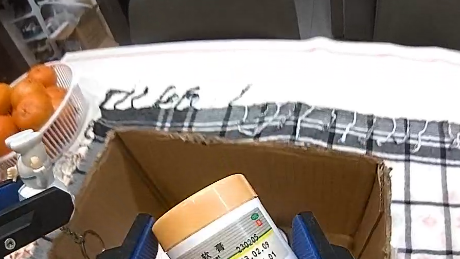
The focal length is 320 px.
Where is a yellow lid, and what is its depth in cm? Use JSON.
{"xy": [228, 193], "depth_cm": 10.1}
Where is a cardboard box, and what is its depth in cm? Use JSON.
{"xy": [145, 170], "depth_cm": 32.1}
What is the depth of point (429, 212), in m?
0.30
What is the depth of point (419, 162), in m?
0.35
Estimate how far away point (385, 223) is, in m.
0.17
